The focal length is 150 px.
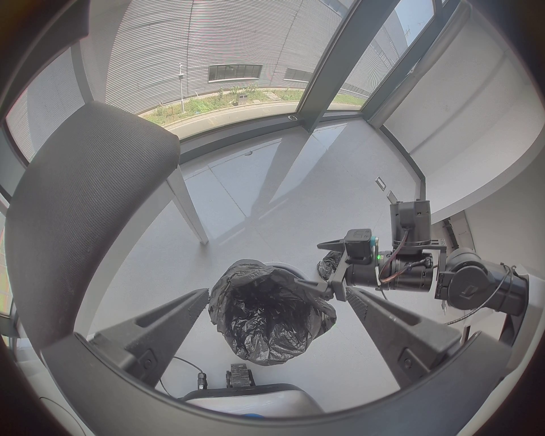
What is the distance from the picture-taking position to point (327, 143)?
1.022 metres

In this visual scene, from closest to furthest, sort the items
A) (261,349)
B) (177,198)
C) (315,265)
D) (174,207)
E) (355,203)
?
(177,198) < (261,349) < (174,207) < (315,265) < (355,203)

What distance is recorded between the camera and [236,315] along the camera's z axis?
0.280 m

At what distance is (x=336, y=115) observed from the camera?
1.205 meters

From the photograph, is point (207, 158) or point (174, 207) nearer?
point (174, 207)

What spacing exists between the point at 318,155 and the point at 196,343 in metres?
1.158

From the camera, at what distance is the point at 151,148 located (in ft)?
0.405

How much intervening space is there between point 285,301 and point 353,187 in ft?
2.883

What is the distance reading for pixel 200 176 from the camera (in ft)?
2.010

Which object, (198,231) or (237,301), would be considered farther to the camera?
(198,231)

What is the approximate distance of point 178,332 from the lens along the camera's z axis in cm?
5.8

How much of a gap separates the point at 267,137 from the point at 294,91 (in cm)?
37.4

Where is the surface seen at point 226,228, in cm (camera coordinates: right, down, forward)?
(-18.4, 3.8, 56.8)

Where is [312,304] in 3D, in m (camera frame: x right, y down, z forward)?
(0.091, 0.196, 0.300)

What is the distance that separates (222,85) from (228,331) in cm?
86.6

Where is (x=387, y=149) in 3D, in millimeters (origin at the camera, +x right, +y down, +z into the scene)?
(1491, -901, 1506)

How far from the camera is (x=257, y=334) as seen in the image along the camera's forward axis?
0.905 feet

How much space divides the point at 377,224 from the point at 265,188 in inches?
30.15

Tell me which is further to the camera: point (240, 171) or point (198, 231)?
point (240, 171)

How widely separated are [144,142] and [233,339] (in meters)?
0.368

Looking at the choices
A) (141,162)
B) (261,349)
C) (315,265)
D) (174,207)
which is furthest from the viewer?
(315,265)

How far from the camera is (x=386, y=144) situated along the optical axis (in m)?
1.592

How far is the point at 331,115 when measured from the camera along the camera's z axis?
1.155m
